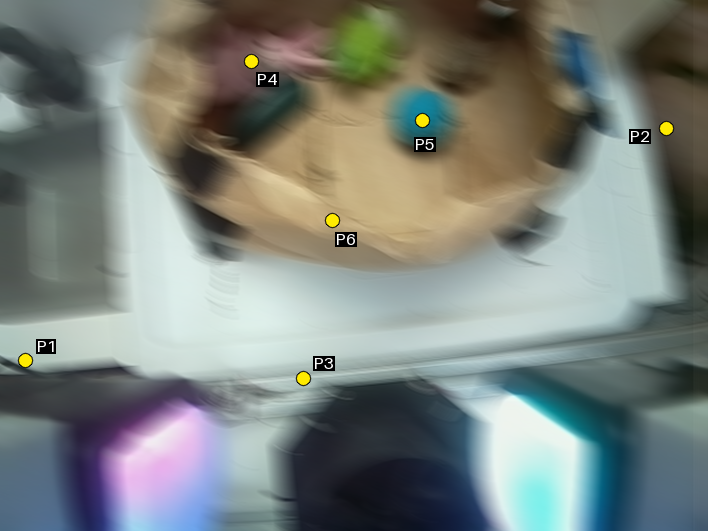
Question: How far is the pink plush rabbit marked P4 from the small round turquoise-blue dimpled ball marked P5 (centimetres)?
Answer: 12.7

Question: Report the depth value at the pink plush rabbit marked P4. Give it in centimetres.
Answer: 25.1

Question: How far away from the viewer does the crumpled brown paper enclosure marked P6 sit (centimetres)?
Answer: 15.8

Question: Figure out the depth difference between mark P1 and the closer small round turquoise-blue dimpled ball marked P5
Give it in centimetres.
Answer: 5.7

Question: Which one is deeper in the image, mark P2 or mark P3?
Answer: mark P2

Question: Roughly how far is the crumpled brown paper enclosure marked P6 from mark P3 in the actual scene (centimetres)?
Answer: 15.7

